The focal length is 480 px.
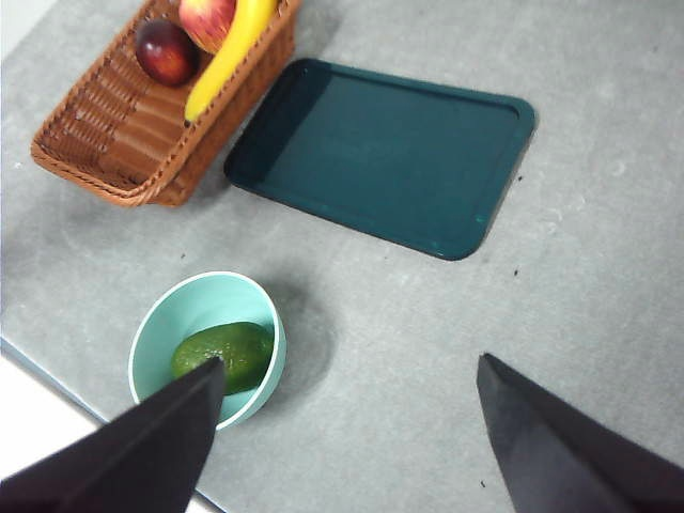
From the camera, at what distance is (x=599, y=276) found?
349 millimetres

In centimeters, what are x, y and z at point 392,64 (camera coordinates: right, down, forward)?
(4.3, -19.2, 48.8)

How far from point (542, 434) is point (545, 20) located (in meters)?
0.473

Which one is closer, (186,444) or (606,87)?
(186,444)

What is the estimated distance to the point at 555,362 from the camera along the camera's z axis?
0.334m

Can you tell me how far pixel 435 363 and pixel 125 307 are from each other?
29.4 cm

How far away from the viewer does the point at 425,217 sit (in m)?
0.403

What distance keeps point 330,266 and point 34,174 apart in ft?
1.329

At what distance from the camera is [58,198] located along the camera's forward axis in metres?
0.545

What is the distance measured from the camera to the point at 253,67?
0.466 m

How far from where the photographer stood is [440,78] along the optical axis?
1.519 feet

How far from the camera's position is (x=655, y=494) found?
6.6 centimetres

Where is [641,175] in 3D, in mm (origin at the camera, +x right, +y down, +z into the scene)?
(223, -61, 371)

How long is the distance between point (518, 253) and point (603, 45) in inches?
8.46

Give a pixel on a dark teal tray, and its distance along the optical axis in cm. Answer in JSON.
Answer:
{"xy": [385, 149], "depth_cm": 44.5}

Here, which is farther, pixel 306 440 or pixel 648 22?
pixel 648 22

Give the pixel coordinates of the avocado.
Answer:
(221,355)

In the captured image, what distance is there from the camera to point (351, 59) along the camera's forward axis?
50.7 centimetres

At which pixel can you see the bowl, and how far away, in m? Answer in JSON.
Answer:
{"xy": [183, 312], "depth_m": 0.394}

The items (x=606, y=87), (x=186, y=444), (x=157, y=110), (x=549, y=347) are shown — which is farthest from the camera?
(x=157, y=110)
